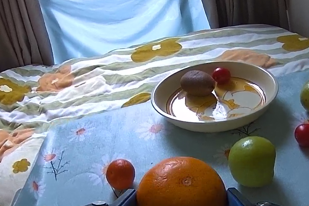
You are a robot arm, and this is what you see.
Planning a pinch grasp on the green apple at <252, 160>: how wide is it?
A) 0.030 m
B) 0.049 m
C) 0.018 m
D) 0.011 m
B
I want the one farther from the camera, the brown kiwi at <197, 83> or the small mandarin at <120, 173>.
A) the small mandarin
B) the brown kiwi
B
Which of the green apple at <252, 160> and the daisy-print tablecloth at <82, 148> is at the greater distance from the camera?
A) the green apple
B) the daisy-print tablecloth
B
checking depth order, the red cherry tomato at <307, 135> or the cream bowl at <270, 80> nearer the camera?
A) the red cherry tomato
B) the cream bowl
A
